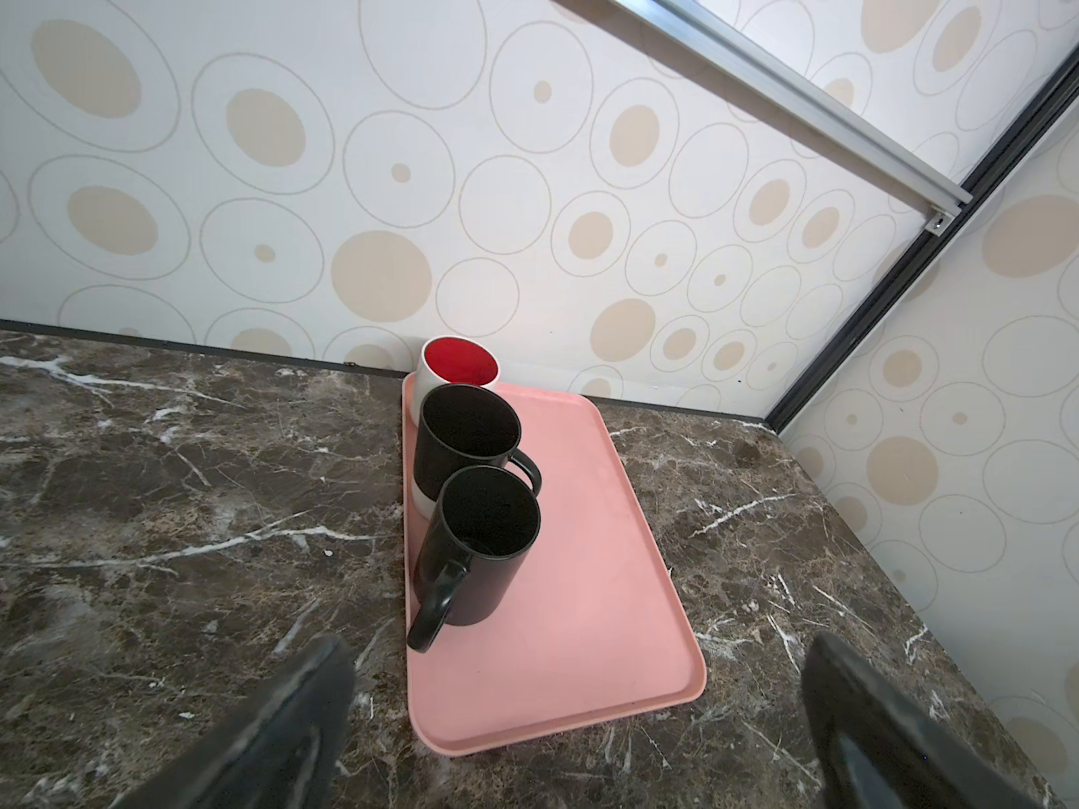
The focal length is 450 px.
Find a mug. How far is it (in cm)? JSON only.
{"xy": [483, 529], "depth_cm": 39.8}
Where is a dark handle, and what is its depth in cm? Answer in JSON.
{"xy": [433, 611], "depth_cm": 29.9}
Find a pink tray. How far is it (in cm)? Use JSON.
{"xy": [582, 652], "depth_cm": 39.6}
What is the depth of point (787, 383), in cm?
88.3
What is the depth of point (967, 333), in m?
0.68
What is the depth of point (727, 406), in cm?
87.4
